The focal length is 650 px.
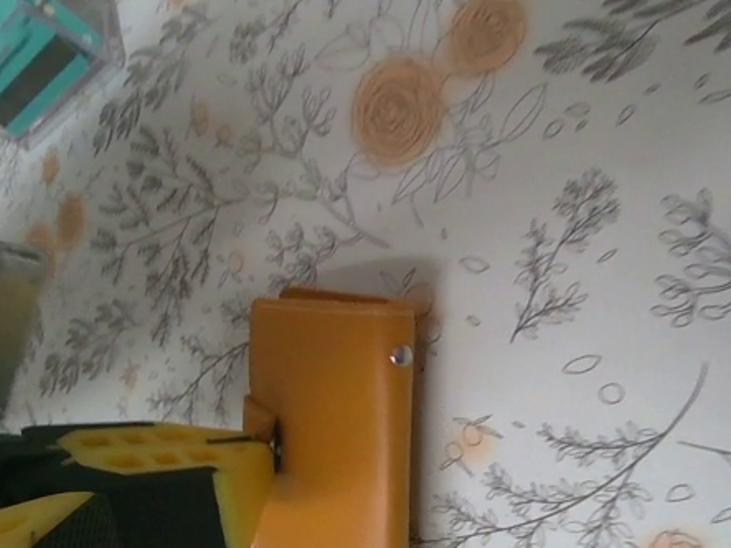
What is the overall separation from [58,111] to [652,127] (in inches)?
12.41

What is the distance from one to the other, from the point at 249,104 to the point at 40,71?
0.467ft

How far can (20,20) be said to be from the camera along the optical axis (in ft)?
1.03

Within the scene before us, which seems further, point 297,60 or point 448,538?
point 297,60

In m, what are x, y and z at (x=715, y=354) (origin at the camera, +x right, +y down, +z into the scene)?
(0.088, 0.020, 0.155)

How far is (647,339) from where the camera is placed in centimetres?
16.6

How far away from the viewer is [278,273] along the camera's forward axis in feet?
0.84

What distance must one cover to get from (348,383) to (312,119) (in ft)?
0.34

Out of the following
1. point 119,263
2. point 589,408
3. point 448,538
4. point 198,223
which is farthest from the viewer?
point 119,263

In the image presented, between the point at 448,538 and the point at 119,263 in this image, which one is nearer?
the point at 448,538

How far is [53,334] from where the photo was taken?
0.37 meters

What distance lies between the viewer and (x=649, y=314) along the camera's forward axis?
6.52 inches

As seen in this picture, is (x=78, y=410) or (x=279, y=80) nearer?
(x=279, y=80)

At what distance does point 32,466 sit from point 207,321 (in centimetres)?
11.7

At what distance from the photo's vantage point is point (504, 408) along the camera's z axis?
19.3 cm

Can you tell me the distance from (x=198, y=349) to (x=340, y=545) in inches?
4.64

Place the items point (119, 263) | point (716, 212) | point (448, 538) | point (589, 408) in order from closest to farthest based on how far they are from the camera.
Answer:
point (716, 212)
point (589, 408)
point (448, 538)
point (119, 263)

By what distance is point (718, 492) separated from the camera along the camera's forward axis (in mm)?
154

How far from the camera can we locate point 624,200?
0.17 meters

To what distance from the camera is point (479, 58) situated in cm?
19.9

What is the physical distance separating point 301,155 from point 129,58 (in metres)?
0.13

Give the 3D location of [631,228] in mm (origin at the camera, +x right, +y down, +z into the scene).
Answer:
(72, -12, 169)

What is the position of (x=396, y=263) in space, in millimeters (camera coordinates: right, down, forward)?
(11, -4, 220)
